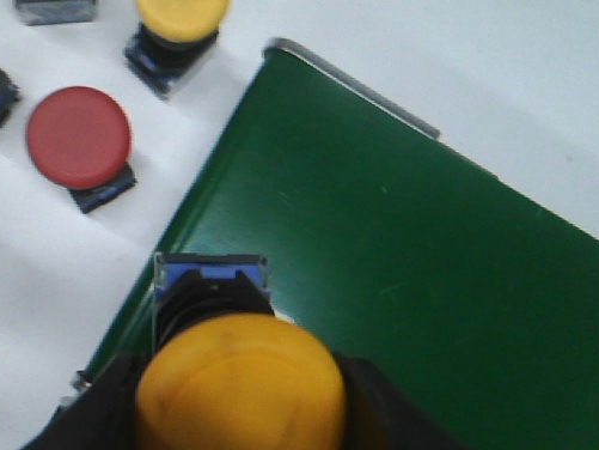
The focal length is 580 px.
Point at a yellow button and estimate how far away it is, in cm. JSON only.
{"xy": [239, 419], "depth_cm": 10.0}
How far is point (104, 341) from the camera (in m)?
0.228
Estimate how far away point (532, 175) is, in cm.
33.3
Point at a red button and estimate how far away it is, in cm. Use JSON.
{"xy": [80, 137], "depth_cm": 21.8}
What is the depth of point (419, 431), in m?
0.090
